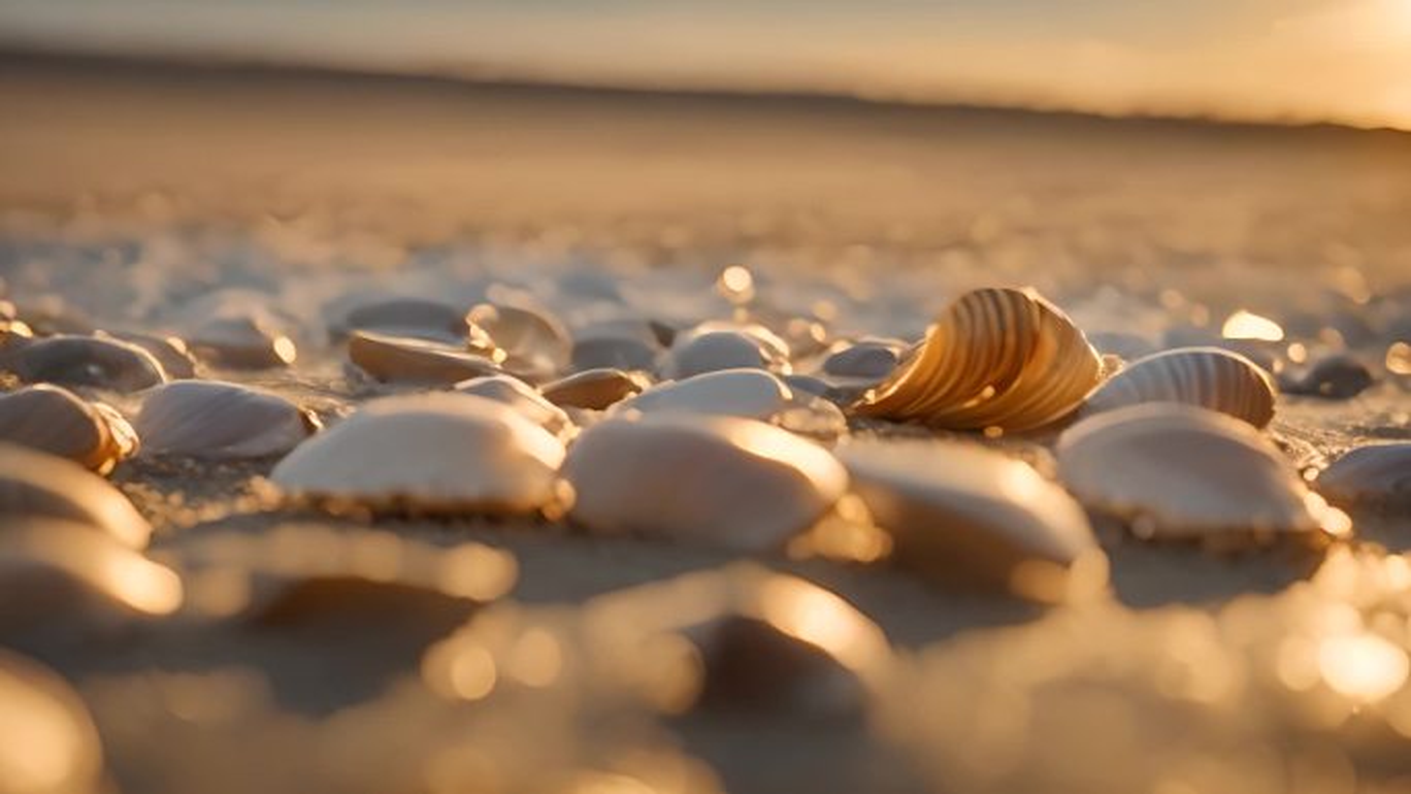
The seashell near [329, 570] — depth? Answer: about 28.3 cm
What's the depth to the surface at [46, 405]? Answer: about 35.7 cm
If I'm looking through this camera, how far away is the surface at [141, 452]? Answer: about 38.1 cm
